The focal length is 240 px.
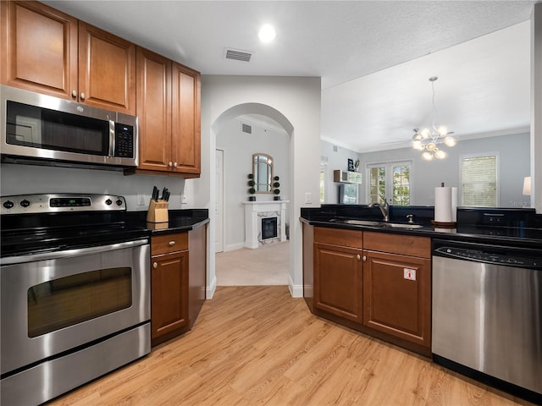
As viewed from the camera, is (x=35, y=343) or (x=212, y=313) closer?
(x=35, y=343)

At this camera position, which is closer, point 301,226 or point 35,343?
point 35,343

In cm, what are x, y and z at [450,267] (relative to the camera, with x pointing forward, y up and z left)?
(160, -43, -120)

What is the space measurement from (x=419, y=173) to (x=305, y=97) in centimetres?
656

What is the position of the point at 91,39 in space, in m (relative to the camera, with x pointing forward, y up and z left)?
(1.83, 1.25, 1.37)

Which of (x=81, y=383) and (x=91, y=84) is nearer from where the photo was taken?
(x=81, y=383)

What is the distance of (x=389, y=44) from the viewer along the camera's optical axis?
223 cm

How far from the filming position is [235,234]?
17.5 ft

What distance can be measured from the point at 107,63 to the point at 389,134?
6.78 meters

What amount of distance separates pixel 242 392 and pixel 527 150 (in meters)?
8.45

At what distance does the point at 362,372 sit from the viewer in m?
1.62

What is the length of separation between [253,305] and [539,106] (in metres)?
2.98

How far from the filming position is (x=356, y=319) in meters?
2.06

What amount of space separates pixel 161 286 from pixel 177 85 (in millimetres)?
1856

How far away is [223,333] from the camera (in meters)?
2.08

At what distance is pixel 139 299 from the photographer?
1701 millimetres

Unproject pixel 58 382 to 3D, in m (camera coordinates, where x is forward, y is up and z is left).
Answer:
(1.37, -1.03, 1.22)

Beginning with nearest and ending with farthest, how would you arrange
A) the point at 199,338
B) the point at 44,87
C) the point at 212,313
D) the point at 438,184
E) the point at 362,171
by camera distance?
1. the point at 44,87
2. the point at 199,338
3. the point at 212,313
4. the point at 438,184
5. the point at 362,171

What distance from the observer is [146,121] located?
2.11 meters

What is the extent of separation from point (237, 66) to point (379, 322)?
282 centimetres

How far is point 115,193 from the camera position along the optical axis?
7.25 feet

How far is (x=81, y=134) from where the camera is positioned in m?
1.76

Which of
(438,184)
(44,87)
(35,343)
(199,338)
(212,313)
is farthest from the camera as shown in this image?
(438,184)
